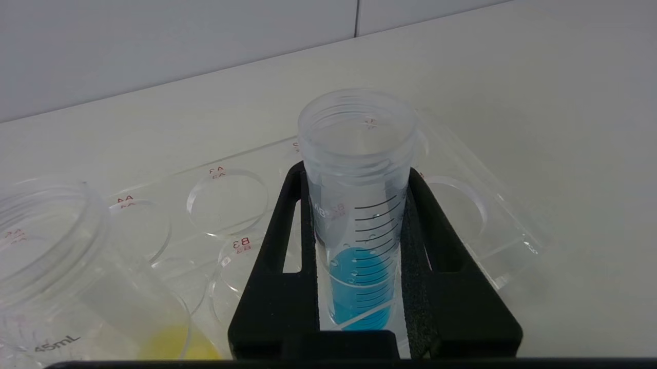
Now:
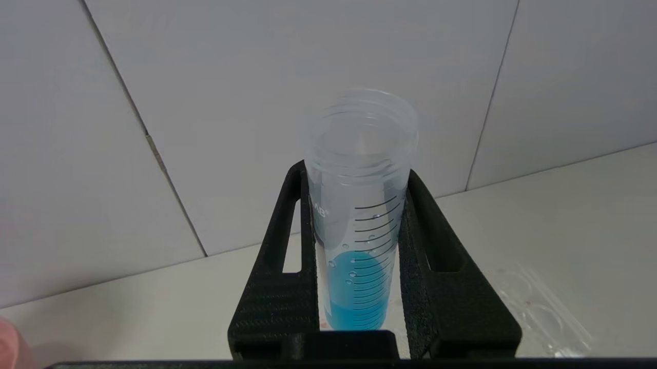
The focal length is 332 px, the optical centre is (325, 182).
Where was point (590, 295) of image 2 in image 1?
[564, 174]
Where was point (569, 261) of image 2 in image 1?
[535, 127]
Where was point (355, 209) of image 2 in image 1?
moved
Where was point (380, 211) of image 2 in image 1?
moved
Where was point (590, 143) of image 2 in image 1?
out of view
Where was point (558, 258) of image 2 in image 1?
[519, 123]
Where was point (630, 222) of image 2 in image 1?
[619, 73]
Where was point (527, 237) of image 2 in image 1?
[475, 97]
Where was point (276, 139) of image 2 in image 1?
out of view
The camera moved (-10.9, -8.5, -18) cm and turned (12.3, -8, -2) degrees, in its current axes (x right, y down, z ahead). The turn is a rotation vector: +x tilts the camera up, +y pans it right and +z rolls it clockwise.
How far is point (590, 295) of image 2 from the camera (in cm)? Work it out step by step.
Same point in image 1: (564, 174)
Lens distortion: small
With the camera's turn undone = (564, 174) rotated by (-12.3, 8, 2) degrees = (648, 260)
Shift in x = 648 - 590 = 58 px
Pixels from centre = 648 - 325 = 323 px
Depth = (focal length * move right - pixels from centre * move ahead) / shift = (332 * (-10.9) - 323 * (-18)) / 58 = (-3618.8 - (-5814)) / 58 = 2195.2 / 58 = 37.8 cm
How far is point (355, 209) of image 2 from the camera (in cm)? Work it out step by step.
Same point in image 1: it moved, so can't triangulate
Estimated depth ~ 10.2 cm
